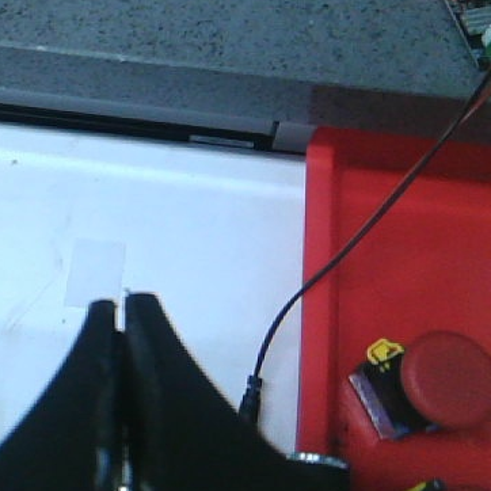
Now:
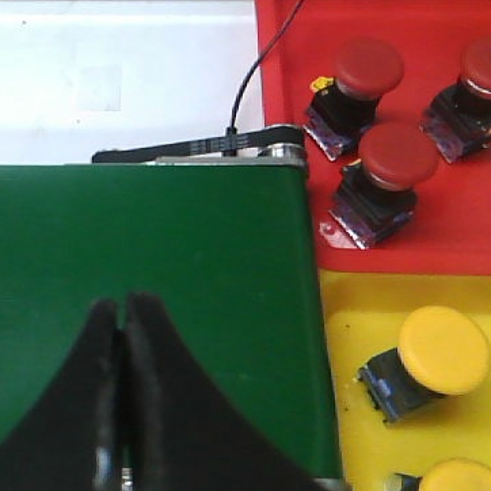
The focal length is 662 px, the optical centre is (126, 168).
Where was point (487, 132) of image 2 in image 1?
out of view
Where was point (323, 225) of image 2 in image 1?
out of view
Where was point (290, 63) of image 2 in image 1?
[343, 273]
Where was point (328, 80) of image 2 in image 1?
[392, 347]
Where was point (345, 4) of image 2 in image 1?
[423, 190]
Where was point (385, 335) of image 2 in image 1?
out of view
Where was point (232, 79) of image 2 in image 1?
[265, 284]
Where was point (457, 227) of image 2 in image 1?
out of view
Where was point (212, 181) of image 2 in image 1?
out of view
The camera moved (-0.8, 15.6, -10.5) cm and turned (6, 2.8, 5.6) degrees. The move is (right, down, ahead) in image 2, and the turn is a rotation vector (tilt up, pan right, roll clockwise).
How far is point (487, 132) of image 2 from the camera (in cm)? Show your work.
Same point in image 1: out of view, so can't triangulate
Estimated depth ≈ 37.4 cm
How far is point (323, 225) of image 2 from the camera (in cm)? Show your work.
Same point in image 1: out of view, so can't triangulate
Estimated depth ≈ 39.0 cm
